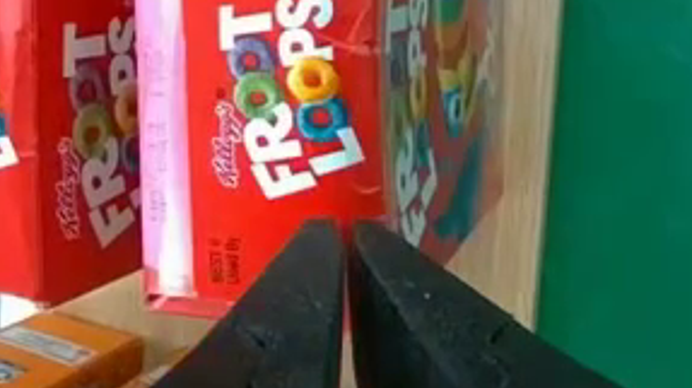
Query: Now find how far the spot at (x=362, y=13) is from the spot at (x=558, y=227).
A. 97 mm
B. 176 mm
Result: B. 176 mm
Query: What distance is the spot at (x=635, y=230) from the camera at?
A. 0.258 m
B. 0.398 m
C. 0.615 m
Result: A. 0.258 m
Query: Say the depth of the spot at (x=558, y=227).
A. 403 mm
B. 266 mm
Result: B. 266 mm
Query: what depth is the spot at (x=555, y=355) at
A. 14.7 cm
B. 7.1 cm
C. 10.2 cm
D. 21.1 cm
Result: B. 7.1 cm
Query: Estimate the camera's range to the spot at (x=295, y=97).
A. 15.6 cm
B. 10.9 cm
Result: B. 10.9 cm
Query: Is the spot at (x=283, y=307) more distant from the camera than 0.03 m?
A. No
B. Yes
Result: B. Yes
